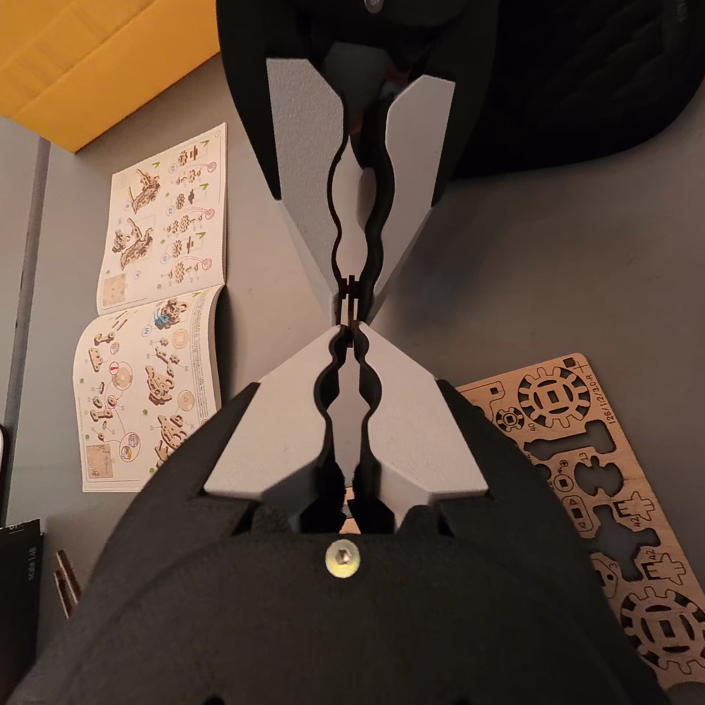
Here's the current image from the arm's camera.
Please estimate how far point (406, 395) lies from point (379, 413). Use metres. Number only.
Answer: 0.012
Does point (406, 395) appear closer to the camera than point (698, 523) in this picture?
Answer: Yes
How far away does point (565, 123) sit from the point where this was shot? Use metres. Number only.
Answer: 0.152
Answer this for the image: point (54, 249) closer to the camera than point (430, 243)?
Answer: No
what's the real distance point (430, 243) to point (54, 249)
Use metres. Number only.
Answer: 0.393
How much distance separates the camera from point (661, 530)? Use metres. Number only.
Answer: 0.125
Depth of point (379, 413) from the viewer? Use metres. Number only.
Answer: 0.084
